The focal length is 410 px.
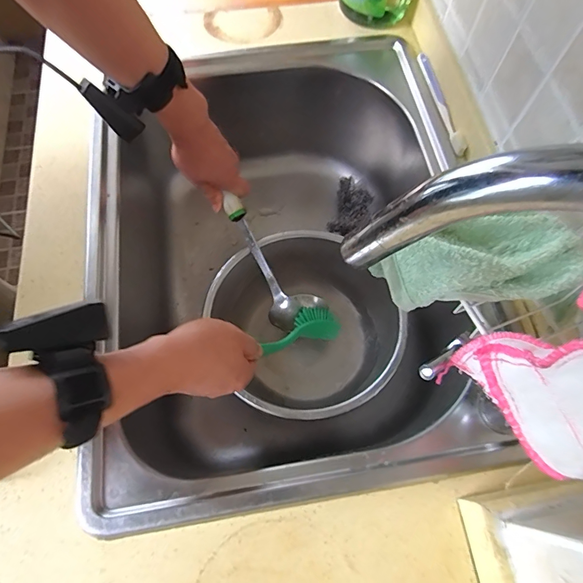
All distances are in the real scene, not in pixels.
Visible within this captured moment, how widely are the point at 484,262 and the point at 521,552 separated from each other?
0.225 m

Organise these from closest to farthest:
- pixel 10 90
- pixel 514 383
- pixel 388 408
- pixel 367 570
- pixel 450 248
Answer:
pixel 514 383
pixel 450 248
pixel 367 570
pixel 388 408
pixel 10 90

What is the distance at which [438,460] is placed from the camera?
1.276ft

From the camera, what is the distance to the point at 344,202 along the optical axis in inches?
28.66

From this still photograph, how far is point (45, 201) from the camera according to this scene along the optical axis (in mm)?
508

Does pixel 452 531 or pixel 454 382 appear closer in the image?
pixel 452 531

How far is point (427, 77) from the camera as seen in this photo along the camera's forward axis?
585 millimetres

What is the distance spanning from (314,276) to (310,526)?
368 mm

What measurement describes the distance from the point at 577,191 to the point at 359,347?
0.490 meters

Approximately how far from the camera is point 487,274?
313mm

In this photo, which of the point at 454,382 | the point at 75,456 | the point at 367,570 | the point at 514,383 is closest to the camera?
the point at 514,383

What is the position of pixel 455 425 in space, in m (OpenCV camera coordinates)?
(0.184, 0.150, 0.456)

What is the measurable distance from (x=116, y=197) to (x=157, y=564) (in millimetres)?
409

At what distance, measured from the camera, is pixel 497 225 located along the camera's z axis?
33.5cm

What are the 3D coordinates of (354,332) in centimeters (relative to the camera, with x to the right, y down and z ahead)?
(9.7, 6.4, 62.9)

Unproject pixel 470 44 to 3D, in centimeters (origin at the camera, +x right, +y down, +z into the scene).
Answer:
(22.9, -31.6, 52.3)

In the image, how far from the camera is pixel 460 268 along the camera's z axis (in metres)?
0.315

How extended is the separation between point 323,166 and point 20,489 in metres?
0.632

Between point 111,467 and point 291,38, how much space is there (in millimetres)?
629

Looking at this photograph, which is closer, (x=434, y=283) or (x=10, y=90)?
(x=434, y=283)

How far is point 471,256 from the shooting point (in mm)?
314

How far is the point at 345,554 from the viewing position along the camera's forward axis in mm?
360
